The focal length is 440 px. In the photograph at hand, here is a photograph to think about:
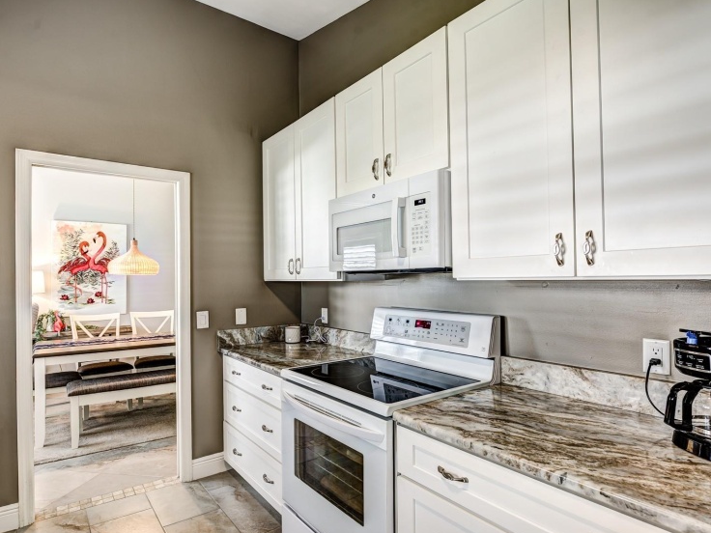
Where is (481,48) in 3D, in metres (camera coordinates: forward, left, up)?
(1.59, -0.46, 0.79)

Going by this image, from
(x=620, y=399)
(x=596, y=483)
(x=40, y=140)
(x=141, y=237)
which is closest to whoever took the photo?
(x=596, y=483)

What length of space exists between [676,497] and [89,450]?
3853mm

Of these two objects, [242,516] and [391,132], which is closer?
[391,132]

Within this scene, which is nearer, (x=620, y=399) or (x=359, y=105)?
(x=620, y=399)

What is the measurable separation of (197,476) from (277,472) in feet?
2.98

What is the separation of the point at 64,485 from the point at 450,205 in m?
3.00

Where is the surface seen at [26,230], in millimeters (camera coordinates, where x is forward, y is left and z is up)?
(2388, 1744, 192)

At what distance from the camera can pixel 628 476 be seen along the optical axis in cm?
98

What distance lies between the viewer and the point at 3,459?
7.65 feet

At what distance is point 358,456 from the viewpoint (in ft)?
5.40

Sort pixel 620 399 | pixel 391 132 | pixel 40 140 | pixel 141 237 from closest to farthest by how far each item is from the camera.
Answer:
pixel 620 399 < pixel 391 132 < pixel 40 140 < pixel 141 237

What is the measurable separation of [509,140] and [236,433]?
2371 millimetres

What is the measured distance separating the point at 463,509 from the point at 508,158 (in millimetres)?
1112

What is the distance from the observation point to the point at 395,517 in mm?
1500

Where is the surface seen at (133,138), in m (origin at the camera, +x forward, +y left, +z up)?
(2.72, 1.35, 0.78)

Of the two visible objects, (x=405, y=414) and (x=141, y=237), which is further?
(x=141, y=237)

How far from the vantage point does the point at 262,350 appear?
2849 mm

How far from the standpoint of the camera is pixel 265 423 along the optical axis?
2.43m

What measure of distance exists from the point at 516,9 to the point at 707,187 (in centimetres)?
86

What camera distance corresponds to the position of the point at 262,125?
3.22 meters

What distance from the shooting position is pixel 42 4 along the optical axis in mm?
2460

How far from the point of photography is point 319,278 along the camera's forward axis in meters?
2.52
